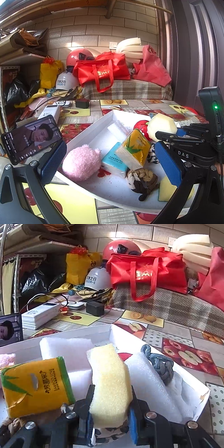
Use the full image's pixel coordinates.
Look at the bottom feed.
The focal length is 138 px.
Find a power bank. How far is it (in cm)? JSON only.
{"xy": [41, 313], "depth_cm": 35.5}
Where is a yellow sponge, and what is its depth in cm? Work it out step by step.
Pixel: (110, 381)
Edge pixels: (95, 386), (130, 384)
Size in the image = √((130 - 95)² + (386 - 384)²) = 35 px
True size ≈ 2.4 cm
Distance = focal length × true size / size in the image = 138 × 2.4 / 35 = 9.5 cm
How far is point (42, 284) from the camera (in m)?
0.789
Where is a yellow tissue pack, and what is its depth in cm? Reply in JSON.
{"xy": [36, 383], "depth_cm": 11.7}
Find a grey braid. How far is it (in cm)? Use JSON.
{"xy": [162, 367], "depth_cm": 17.2}
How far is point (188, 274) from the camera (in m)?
0.614
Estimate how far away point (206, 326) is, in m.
0.522
